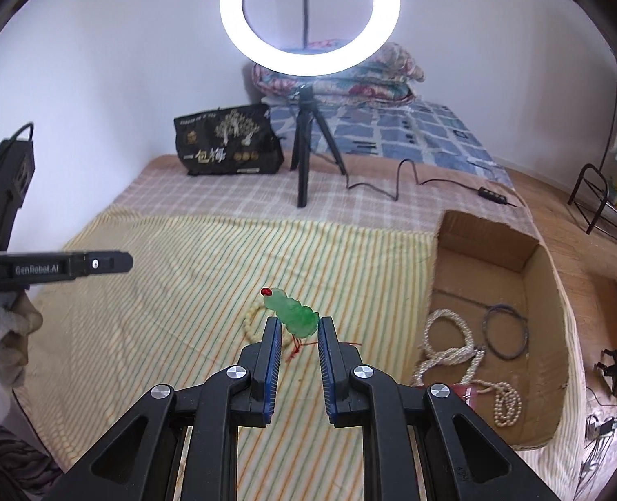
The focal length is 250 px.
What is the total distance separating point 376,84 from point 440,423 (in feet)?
3.77

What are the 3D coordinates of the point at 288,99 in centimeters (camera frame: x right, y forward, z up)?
(-8.3, 98.8, 68.6)

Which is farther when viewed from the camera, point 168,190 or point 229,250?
point 168,190

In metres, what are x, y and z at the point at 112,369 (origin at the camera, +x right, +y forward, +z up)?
(-0.238, 0.210, -0.143)

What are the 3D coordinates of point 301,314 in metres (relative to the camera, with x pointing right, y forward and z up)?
(-0.003, 0.120, -0.031)

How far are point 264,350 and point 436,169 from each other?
548 mm

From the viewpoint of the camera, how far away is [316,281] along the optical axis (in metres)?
0.29

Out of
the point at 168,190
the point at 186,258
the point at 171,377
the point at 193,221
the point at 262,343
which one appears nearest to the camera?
the point at 262,343

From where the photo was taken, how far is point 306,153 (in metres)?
0.39

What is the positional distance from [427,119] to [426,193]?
70.1cm

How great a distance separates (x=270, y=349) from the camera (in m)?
0.09

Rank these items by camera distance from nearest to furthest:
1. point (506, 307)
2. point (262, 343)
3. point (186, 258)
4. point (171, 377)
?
point (262, 343)
point (171, 377)
point (506, 307)
point (186, 258)

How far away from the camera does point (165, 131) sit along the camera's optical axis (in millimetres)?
623

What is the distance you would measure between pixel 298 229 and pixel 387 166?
10.62 inches

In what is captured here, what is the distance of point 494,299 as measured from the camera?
9.78 inches

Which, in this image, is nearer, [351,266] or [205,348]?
[205,348]

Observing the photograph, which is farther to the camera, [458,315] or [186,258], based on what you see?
[186,258]

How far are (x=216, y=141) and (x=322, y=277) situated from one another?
0.37m

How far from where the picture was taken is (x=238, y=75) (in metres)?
0.90

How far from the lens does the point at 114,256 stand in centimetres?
15.8

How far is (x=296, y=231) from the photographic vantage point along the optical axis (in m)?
0.36

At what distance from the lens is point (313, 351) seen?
23.3cm

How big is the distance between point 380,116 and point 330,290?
0.83 metres
